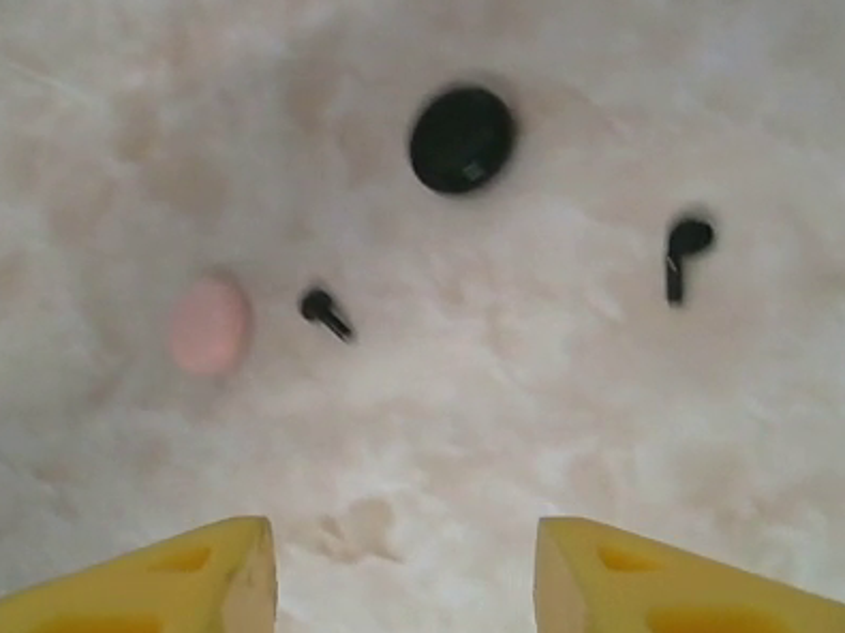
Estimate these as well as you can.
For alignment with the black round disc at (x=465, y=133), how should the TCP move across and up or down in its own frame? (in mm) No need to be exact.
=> right by 28 millimetres and down by 41 millimetres
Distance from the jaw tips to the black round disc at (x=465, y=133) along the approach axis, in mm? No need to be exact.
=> 268 millimetres
